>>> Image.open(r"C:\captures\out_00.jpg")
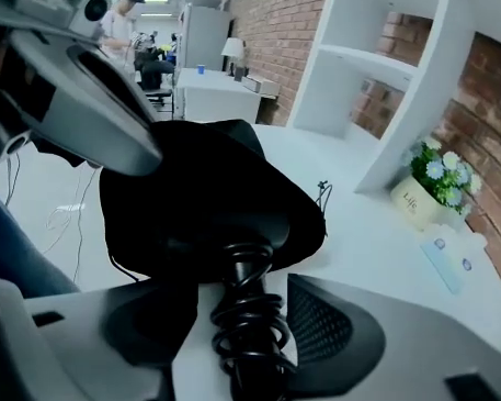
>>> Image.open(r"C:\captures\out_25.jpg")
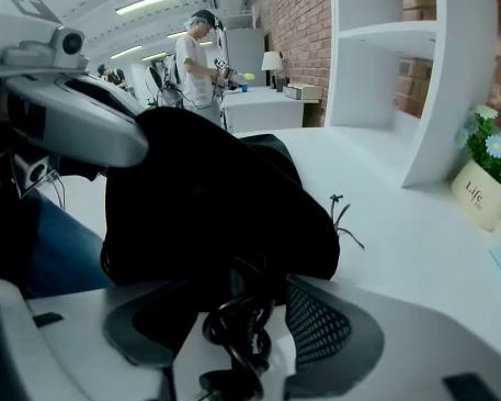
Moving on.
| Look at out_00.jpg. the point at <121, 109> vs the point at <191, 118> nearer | point at <121, 109> |
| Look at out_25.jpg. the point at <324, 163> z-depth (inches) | 12 |
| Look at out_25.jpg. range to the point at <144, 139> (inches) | 3 |
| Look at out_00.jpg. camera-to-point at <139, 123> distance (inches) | 3 |
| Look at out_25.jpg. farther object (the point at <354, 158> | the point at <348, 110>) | point at <348, 110> |
